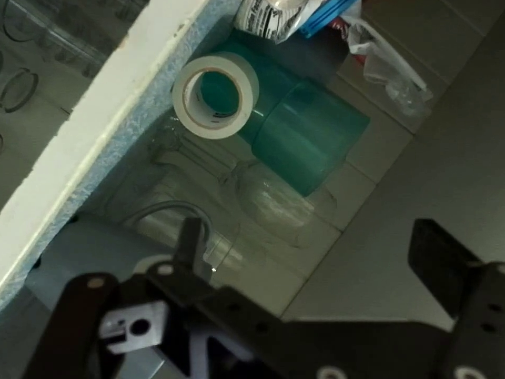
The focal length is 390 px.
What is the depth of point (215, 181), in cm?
48.1
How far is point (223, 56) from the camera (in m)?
0.273
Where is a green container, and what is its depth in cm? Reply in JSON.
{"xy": [309, 131], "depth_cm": 30.4}
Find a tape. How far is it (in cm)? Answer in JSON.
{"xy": [250, 95], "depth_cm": 26.3}
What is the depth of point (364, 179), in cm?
53.1
